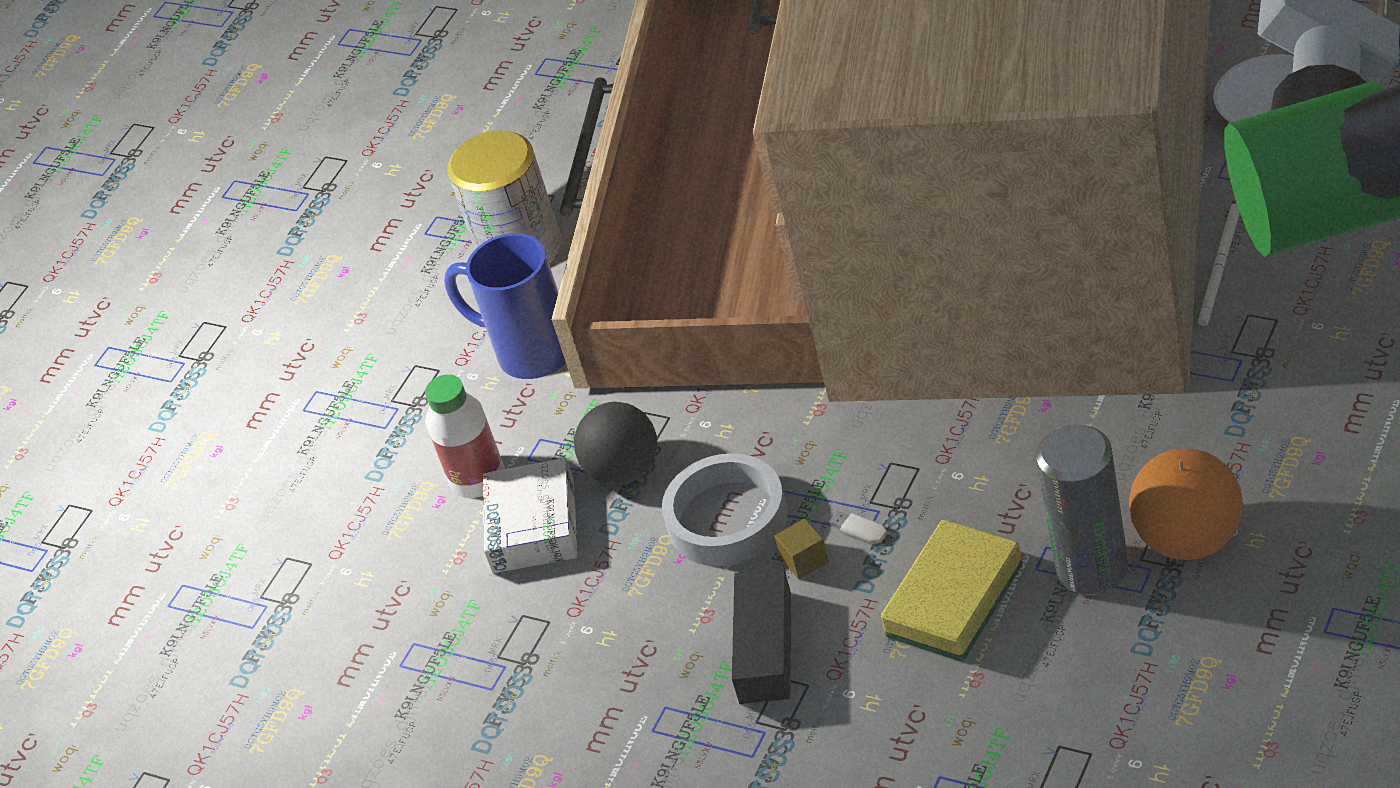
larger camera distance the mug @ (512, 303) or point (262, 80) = Point (262, 80)
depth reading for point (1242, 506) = 2.07 m
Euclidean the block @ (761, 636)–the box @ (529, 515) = 0.24 m
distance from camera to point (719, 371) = 2.29 m
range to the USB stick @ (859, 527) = 2.17 m
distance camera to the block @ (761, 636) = 2.09 m
